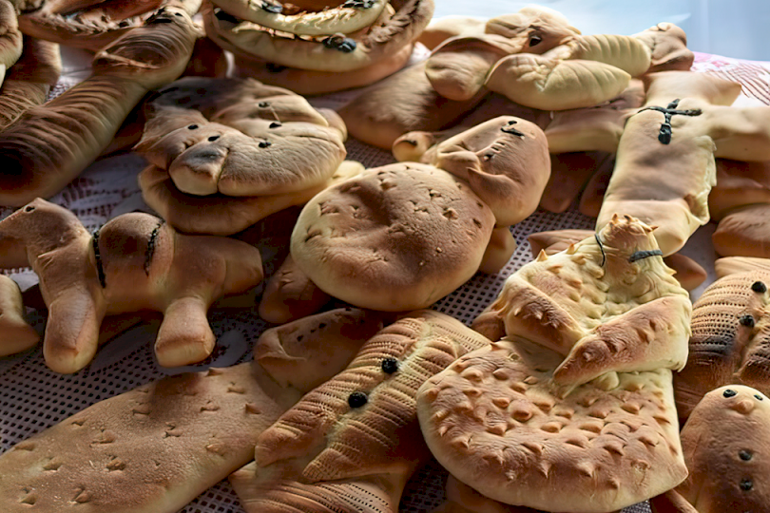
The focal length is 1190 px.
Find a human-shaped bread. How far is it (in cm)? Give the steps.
Location: (421, 219)
Opposite edges: (264, 299), (547, 154)
Size in the image = √((547 - 264)² + (299 - 154)²) = 318 px
True size ≈ 19.7 cm
Distance from the camera = focal length × true size / size in the image = 1190 × 19.7 / 318 = 73.7 cm
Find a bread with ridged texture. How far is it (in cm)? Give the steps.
Location: (221, 204)
Opposite edges: (150, 206), (363, 170)
Size in the image = √((363 - 150)² + (206 - 170)²) = 216 px
True size ≈ 14.0 cm
Distance from the camera = focal length × true size / size in the image = 1190 × 14.0 / 216 = 77.1 cm
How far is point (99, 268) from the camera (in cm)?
72.4
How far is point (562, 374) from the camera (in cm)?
64.7
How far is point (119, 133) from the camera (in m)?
0.875
